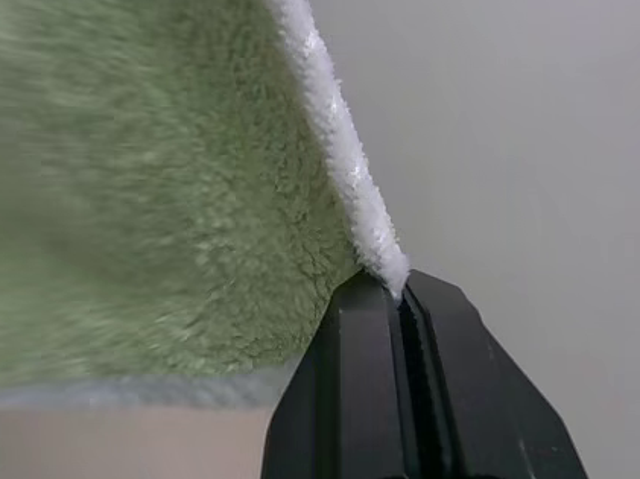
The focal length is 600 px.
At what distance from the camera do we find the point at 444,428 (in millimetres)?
65

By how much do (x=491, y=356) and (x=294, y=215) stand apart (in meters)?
0.038

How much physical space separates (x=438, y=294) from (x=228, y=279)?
39 millimetres

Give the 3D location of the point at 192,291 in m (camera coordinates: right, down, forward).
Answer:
(-0.023, 0.009, 0.110)

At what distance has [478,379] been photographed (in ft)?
0.226

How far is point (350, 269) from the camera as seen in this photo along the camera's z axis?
0.091 metres

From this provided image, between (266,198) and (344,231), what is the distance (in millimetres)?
16

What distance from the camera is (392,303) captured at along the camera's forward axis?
0.083 metres

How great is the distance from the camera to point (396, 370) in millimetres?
72

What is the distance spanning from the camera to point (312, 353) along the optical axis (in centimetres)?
7.3

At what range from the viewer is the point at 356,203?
0.283 ft

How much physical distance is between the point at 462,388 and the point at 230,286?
5.0cm

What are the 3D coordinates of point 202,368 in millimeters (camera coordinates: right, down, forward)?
(-21, 23, 109)

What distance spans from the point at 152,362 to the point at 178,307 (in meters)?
0.013

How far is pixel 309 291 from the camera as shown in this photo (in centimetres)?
9.5

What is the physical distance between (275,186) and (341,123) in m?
0.018

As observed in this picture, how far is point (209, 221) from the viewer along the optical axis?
104 mm

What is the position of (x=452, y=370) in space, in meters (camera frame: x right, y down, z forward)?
(0.015, 0.015, 0.070)
